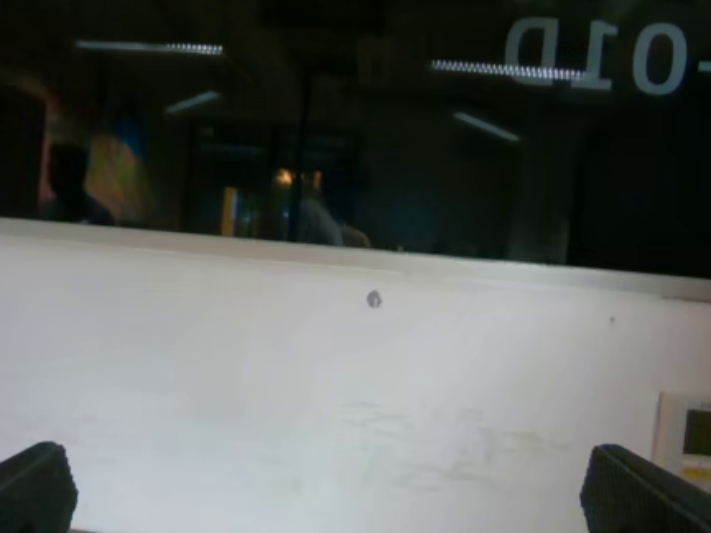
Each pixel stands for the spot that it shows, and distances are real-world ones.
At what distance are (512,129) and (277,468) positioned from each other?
1.678 ft

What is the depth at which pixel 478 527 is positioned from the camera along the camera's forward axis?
2.085 feet

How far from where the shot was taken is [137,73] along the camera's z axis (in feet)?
2.294

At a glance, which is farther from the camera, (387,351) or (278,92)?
(278,92)

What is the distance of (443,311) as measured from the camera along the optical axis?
640 mm

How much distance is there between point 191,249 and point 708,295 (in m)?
0.616

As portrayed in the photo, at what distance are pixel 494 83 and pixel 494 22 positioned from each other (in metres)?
0.076

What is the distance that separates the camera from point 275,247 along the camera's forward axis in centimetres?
65.7

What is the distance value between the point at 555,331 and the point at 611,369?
0.077 meters

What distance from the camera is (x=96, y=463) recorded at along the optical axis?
0.651 metres

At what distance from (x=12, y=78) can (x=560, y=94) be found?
0.725 meters

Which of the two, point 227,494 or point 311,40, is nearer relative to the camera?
point 227,494

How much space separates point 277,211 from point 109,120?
0.854 feet

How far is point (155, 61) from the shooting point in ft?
2.290

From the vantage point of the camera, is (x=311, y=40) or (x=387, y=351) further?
(x=311, y=40)

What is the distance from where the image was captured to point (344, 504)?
0.642 metres

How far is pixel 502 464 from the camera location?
0.635m

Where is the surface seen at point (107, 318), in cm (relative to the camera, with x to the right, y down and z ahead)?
(-31.2, 6.5, 65.3)

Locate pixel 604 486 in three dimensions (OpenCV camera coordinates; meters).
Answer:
(0.042, 0.037, 0.091)

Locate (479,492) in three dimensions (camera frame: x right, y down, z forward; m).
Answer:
(0.147, 0.269, 0.636)

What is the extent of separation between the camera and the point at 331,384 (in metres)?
0.644
